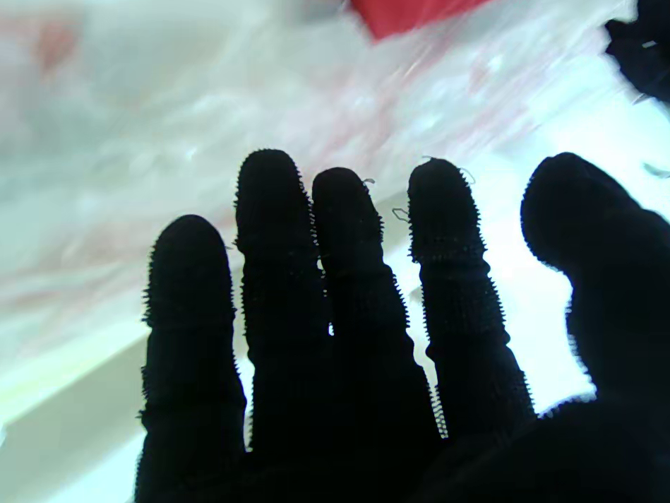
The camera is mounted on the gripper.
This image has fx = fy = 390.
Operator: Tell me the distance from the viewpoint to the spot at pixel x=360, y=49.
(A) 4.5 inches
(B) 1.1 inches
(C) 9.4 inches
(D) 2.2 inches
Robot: C
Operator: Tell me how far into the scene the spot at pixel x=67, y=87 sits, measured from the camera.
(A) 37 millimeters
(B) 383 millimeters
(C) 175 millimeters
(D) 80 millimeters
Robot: C
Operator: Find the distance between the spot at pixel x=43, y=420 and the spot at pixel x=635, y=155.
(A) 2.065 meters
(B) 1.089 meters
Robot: B
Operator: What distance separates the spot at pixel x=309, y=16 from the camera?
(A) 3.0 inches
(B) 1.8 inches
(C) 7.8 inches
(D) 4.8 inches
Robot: C
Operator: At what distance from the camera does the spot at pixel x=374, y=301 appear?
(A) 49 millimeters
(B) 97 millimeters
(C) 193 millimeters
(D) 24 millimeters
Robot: B
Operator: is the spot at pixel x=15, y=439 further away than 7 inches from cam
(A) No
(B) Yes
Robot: B
